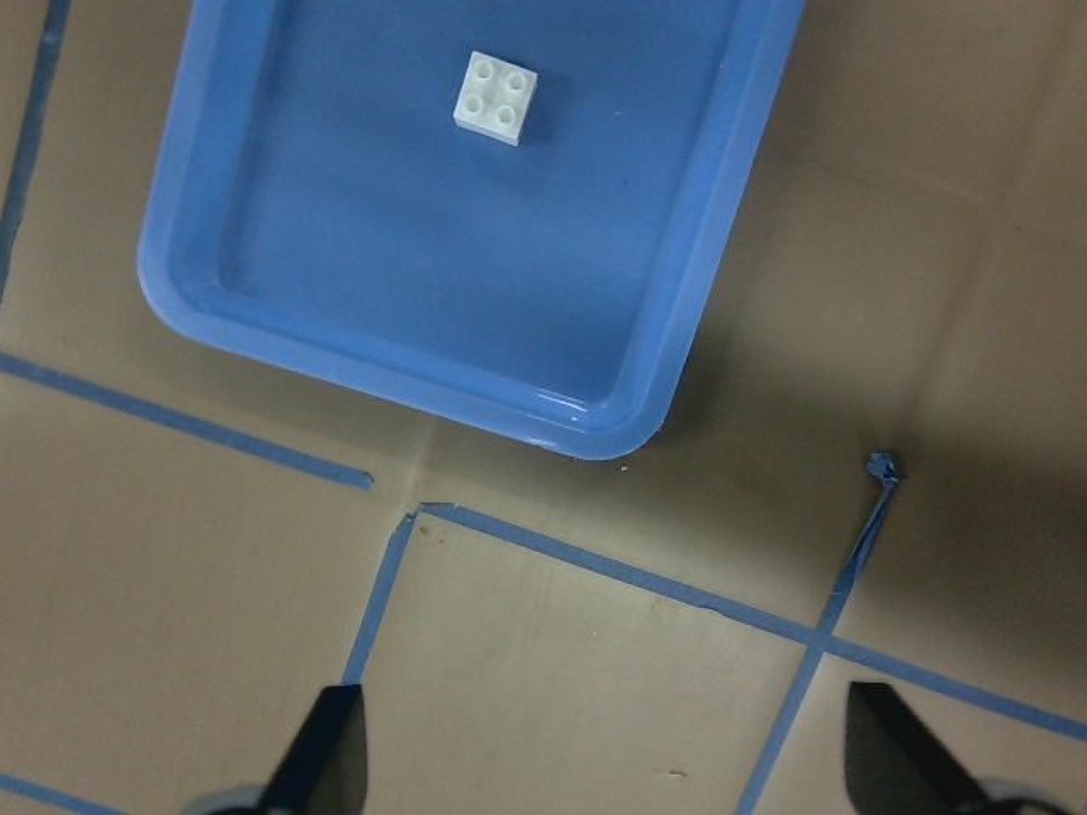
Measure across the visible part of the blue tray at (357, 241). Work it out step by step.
Actual size ≈ 26.6 cm
Edge pixels: (176, 78), (726, 239)
Apparent size = sqrt((726 - 176)^2 + (239 - 78)^2) = 573 px
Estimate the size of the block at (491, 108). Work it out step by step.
Actual size ≈ 3.4 cm
Edge pixels: (484, 133), (505, 63)
Apparent size = sqrt((505 - 484)^2 + (133 - 63)^2) = 73 px
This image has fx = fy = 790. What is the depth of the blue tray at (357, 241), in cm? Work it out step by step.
Depth = focal length * actual size / apparent size = 790 * 26.6 / 573 = 36.7 cm
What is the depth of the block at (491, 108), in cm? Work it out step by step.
Depth = focal length * actual size / apparent size = 790 * 3.4 / 73 = 36.8 cm
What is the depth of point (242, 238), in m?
0.401
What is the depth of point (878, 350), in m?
0.416
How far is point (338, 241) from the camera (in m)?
0.403
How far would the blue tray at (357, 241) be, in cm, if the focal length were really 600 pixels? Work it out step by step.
Depth = focal length * actual size / apparent size = 600 * 26.6 / 573 = 27.9 cm
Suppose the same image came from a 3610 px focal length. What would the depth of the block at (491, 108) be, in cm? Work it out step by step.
Depth = focal length * actual size / apparent size = 3610 * 3.4 / 73 = 168.1 cm
